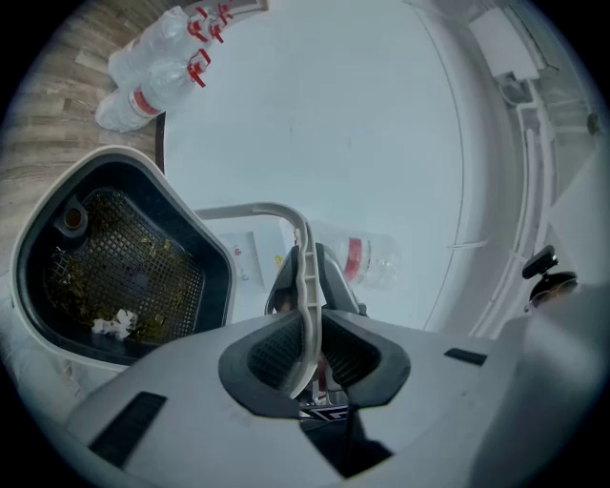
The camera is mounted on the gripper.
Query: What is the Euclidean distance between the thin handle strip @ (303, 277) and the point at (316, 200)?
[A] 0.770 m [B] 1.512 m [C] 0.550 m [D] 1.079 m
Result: [C]
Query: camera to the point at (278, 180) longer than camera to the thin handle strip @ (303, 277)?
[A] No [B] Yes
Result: [B]
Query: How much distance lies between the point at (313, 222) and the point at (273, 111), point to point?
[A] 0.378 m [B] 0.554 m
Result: [B]
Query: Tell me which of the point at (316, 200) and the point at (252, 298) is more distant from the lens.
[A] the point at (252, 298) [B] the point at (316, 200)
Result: [B]
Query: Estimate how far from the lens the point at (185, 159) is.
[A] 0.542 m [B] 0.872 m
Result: [A]
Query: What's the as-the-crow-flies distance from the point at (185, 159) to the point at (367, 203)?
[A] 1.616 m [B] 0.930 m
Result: [B]
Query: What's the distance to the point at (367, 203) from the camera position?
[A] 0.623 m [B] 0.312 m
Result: [A]
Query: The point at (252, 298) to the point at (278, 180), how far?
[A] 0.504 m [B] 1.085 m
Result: [A]
